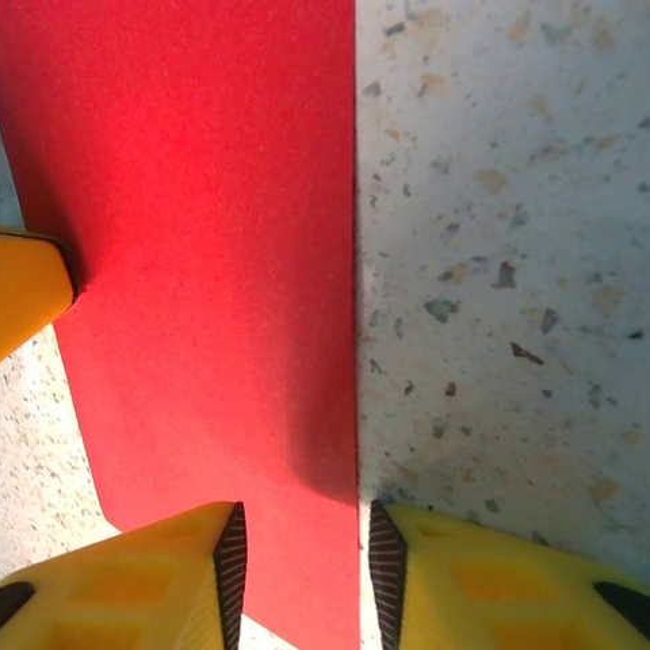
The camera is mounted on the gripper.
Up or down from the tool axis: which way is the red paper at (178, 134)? up
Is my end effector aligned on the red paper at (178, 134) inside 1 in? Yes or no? no
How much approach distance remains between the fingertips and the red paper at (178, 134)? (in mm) 26
